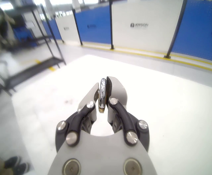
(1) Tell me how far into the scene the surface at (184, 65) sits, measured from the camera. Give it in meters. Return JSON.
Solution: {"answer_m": 1.399}
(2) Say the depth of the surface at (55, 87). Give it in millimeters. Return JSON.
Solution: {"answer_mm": 411}
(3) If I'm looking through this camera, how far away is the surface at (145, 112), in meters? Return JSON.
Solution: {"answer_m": 0.265}
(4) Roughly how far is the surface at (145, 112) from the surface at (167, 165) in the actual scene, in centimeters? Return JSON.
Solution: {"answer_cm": 13.8}
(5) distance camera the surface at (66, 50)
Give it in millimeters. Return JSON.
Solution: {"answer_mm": 2999}
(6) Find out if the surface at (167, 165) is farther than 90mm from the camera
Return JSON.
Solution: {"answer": true}
